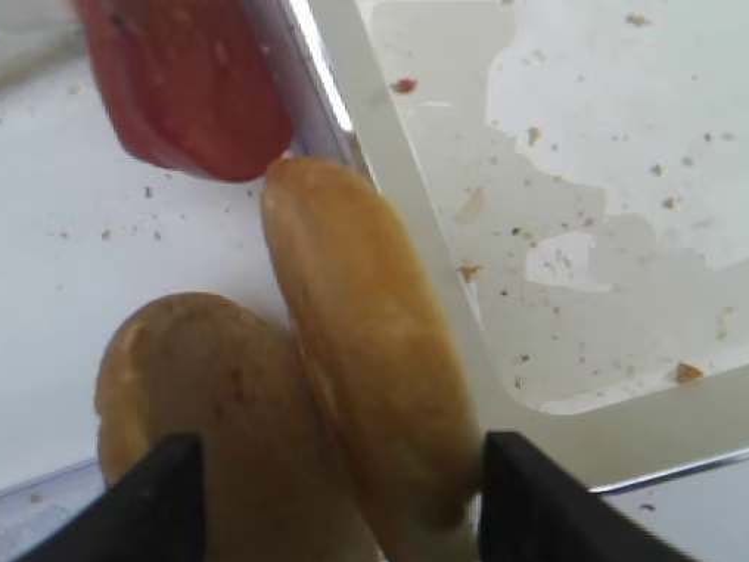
Placing a thin print of this photo face down on a lightbox and looking down through the paper, which side would the red slice near (x=187, y=89) appear on: right or left? right
A caption banner slides in from one edge of the photo. From which edge, top or bottom, must it come to cover the red slice near (x=187, y=89) before the thin tan crust near (x=195, y=365)? top
